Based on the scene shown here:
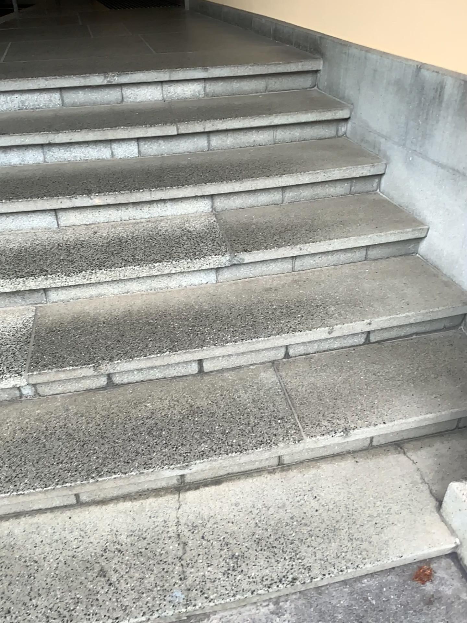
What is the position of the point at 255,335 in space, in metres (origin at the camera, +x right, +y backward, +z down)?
(0.08, -1.71, 0.10)

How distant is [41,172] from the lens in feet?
6.92

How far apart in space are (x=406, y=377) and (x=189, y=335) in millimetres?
738

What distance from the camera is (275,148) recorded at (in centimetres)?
230

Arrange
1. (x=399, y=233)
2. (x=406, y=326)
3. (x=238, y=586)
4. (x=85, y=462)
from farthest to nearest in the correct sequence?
(x=399, y=233), (x=406, y=326), (x=85, y=462), (x=238, y=586)

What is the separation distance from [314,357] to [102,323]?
2.44ft

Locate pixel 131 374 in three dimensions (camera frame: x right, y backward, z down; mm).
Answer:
(-323, -1649, 224)

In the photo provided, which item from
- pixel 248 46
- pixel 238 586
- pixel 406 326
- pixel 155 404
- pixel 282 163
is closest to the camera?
pixel 238 586

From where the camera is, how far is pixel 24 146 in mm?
2156

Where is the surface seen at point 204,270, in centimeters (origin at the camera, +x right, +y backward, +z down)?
(-10, -190, -13)

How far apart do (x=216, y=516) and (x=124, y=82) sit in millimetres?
1916

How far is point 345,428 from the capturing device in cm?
157

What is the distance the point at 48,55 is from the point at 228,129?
1156 millimetres

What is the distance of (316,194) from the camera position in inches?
86.4

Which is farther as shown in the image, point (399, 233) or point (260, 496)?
point (399, 233)

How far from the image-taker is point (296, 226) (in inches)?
80.1

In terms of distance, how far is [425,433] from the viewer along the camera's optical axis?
166 centimetres

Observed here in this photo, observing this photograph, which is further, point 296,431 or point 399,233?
point 399,233

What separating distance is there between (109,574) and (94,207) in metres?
1.29

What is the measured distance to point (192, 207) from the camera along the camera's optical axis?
2088 millimetres

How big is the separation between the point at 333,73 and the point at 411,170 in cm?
74

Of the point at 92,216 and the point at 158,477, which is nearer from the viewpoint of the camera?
the point at 158,477

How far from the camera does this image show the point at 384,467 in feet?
5.25
